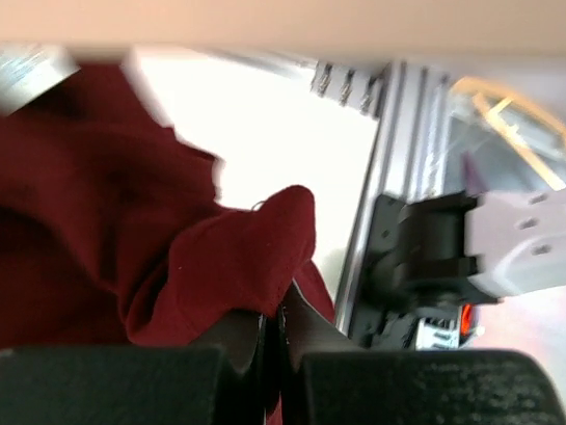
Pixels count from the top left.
Estimate, in the real 3D scene, the distance from pixel (x=462, y=86) to pixel (x=533, y=163). Answer: 13.2 centimeters
How much farther from the camera is pixel (x=533, y=163) than pixel (x=257, y=167)? Answer: 6.9 centimeters
farther from camera: pixel (x=482, y=71) than pixel (x=502, y=286)? Return a boolean. Answer: True
Let me know the depth of pixel (x=430, y=140). Answer: 50.0 centimeters
Report the depth difference of pixel (x=462, y=86) with respect to pixel (x=234, y=181). Answer: 11.5 centimeters
